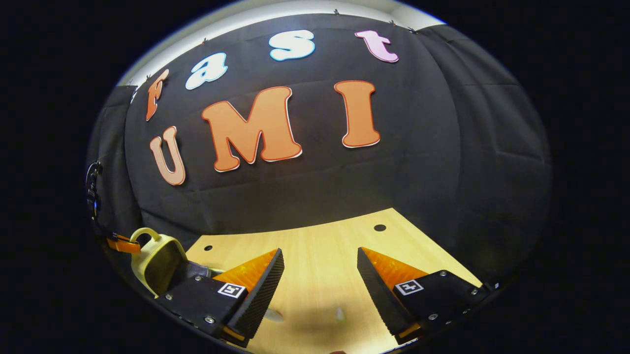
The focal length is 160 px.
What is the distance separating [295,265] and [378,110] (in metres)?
0.74

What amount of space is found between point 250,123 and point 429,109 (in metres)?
0.81

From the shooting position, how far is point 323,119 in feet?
1.77

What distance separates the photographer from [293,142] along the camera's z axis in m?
0.56

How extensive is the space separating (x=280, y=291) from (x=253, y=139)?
59.5cm

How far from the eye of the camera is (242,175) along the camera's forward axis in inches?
23.30

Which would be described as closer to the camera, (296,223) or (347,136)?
(347,136)

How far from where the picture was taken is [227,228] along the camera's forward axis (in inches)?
27.61

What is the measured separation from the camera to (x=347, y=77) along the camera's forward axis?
1.570ft

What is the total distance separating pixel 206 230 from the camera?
0.69m

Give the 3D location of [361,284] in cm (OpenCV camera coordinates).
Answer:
(13.3, 33.9, 35.4)

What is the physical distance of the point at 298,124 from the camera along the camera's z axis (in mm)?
536

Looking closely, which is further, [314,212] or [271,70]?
[314,212]

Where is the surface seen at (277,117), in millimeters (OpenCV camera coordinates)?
(-132, -261, 512)

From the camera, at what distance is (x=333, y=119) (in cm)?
54.5

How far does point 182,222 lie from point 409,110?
1.35 metres

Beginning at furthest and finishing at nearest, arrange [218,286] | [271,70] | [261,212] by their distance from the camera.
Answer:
1. [261,212]
2. [271,70]
3. [218,286]

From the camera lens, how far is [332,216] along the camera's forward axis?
727 mm

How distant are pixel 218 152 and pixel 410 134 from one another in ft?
2.70

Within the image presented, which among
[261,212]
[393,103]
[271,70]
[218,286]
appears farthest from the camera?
[261,212]

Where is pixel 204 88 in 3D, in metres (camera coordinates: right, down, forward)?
(-0.449, -0.434, 0.413)

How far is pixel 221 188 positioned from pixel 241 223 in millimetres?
223

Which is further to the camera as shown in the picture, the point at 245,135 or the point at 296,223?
the point at 296,223
